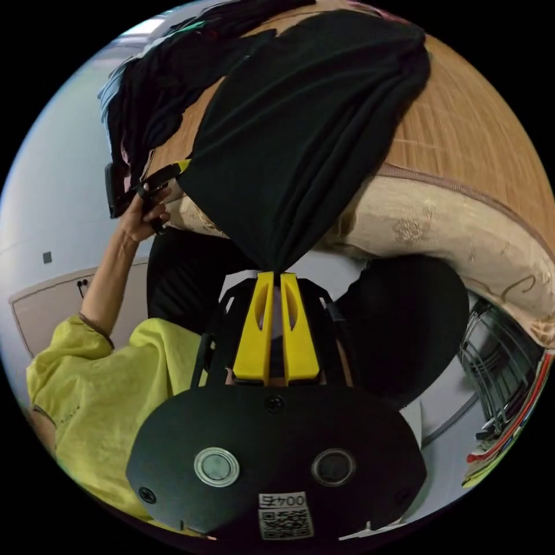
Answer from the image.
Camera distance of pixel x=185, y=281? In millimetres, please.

369

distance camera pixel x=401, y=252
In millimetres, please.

154

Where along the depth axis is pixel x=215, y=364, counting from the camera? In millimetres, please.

62

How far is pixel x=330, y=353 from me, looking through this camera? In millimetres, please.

66

